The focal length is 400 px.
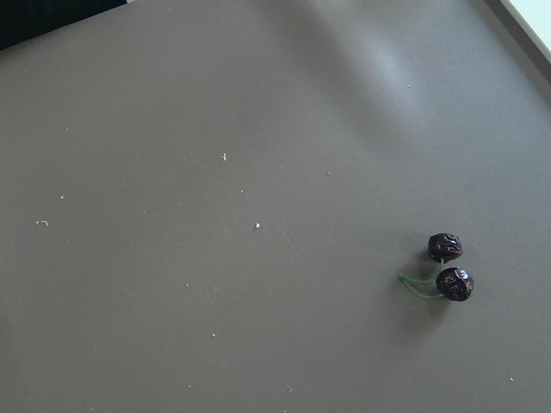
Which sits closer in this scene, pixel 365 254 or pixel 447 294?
pixel 447 294

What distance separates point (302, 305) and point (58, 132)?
0.891 ft

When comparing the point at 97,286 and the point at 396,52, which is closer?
the point at 97,286

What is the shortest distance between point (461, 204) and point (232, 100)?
230 millimetres

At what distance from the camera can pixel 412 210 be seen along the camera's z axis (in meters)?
0.350

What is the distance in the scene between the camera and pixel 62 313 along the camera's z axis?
322 mm

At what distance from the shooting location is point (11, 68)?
15.30 inches

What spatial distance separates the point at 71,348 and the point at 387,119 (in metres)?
0.336

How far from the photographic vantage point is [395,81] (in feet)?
1.275

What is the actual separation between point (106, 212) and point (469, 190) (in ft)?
1.049

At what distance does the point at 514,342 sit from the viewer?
0.319 metres

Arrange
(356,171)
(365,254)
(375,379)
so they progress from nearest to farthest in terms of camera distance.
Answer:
(375,379) < (365,254) < (356,171)

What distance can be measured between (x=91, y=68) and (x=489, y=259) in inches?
15.96

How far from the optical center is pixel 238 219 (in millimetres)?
346

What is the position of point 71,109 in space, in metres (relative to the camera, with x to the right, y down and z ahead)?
(-0.193, -0.093, 0.376)

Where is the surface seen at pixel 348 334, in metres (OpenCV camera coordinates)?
(0.058, 0.100, 0.320)

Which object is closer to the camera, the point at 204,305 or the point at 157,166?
the point at 204,305

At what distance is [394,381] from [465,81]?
28.5cm

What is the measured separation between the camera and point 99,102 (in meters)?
0.378

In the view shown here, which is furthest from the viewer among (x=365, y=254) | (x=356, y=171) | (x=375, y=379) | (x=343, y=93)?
(x=343, y=93)

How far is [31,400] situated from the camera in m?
0.303

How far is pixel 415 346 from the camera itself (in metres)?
0.318

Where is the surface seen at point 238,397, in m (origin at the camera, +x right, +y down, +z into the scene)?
(-0.028, 0.145, 0.306)
